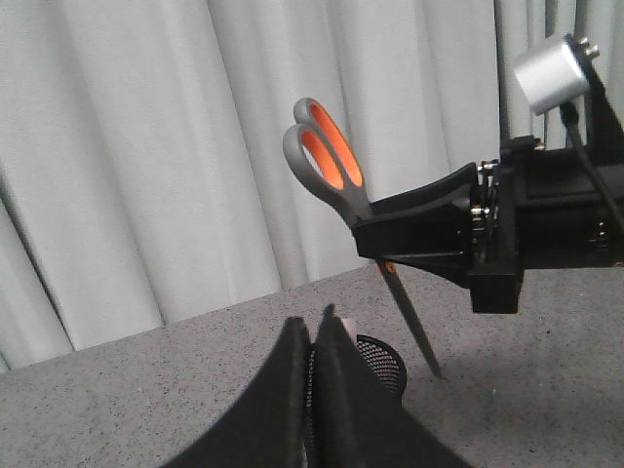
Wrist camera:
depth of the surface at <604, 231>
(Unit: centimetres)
about 21.8 cm
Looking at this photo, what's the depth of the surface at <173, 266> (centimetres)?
about 62.5 cm
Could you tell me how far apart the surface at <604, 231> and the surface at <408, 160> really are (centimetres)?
about 43.8 cm
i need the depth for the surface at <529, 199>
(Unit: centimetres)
about 23.1 cm
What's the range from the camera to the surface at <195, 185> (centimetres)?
about 58.1 cm
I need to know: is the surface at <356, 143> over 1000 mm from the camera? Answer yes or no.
no
